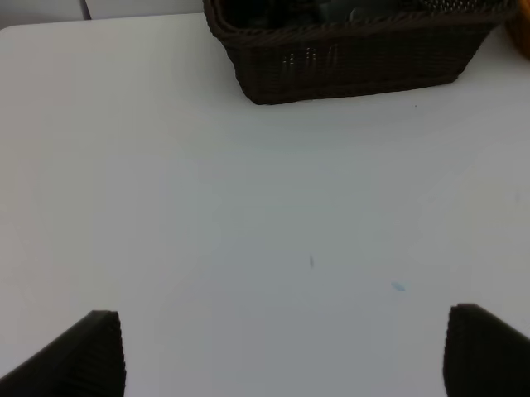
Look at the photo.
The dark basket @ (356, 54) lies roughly 41.0 centimeters from the fingertips.
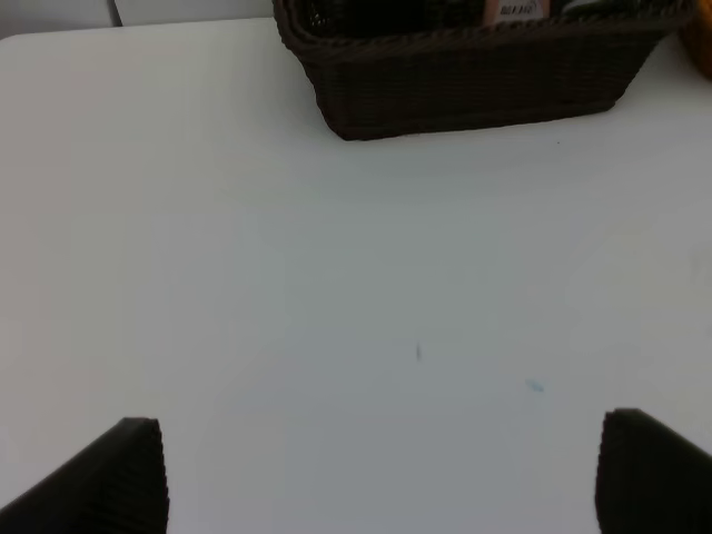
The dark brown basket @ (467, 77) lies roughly 41.0 centimeters from the fingertips.
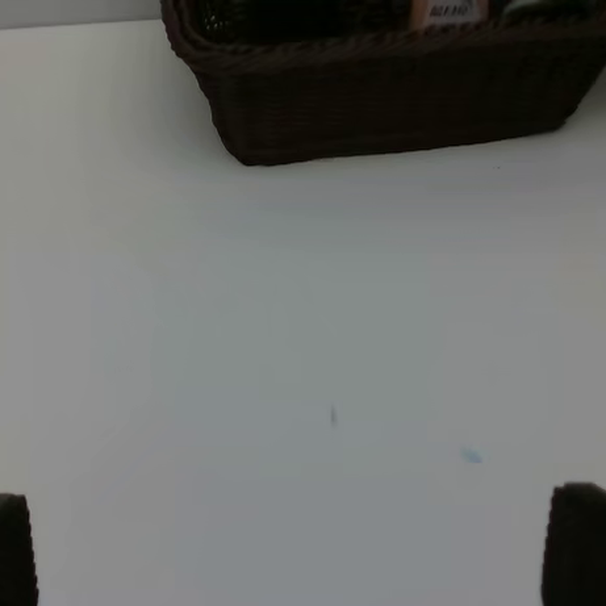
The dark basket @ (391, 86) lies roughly 40.8 centimeters from the fingertips.
